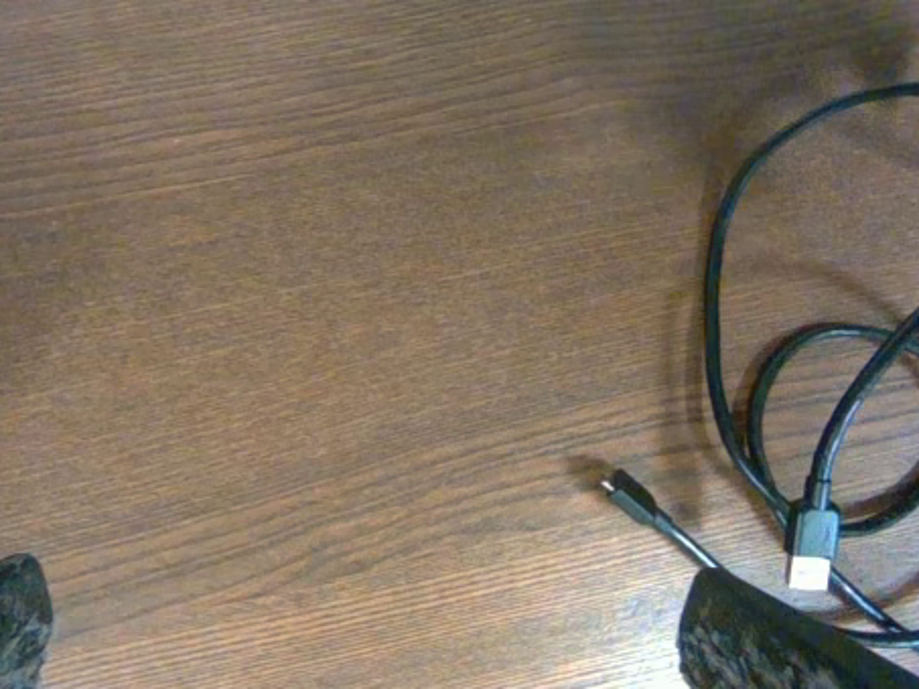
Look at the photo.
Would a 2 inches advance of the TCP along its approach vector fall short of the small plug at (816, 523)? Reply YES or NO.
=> YES
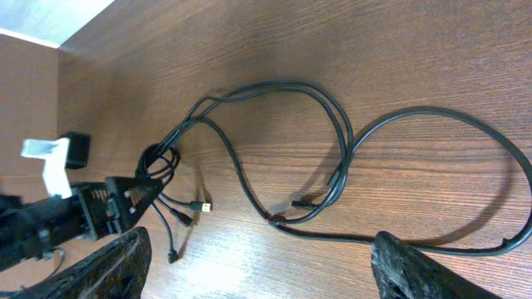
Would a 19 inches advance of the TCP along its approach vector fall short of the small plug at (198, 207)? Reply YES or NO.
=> NO
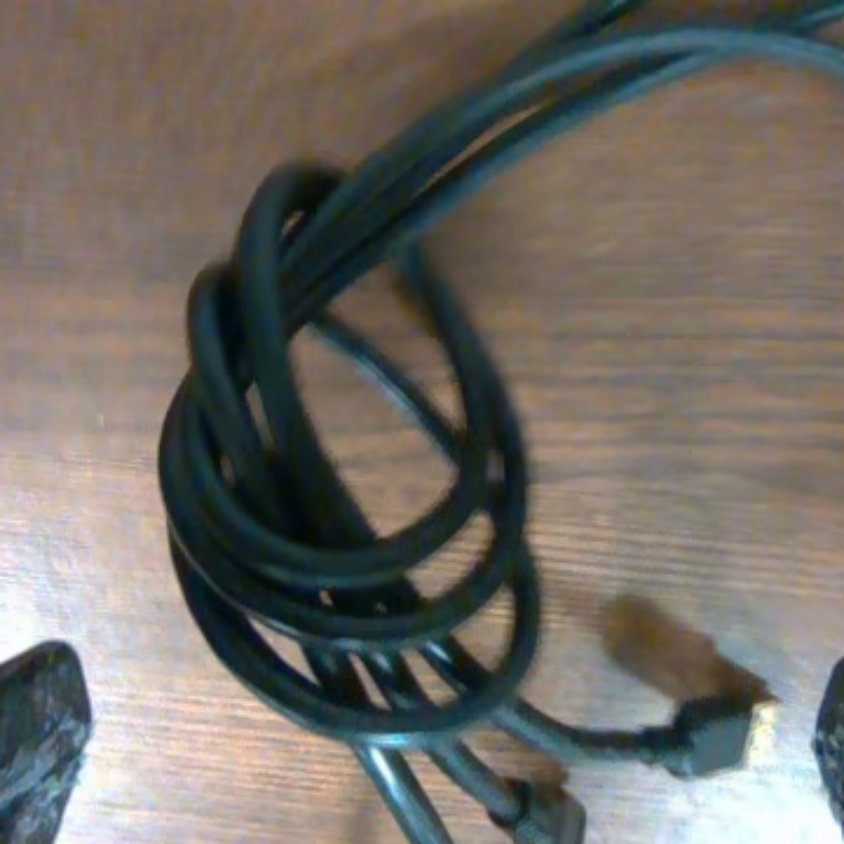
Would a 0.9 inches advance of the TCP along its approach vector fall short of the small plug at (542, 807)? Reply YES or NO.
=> YES
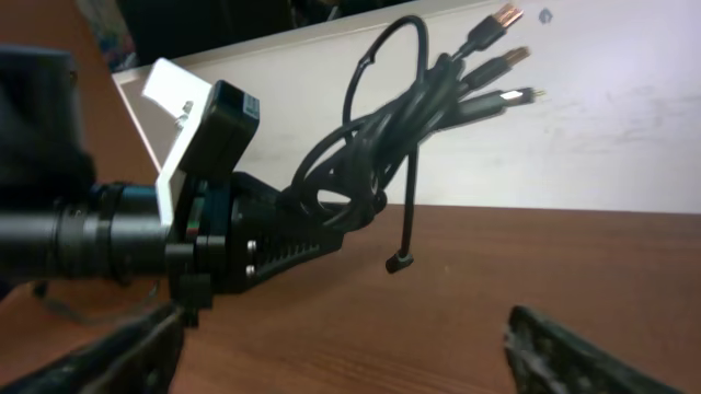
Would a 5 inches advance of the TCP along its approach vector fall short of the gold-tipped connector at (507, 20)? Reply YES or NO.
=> YES
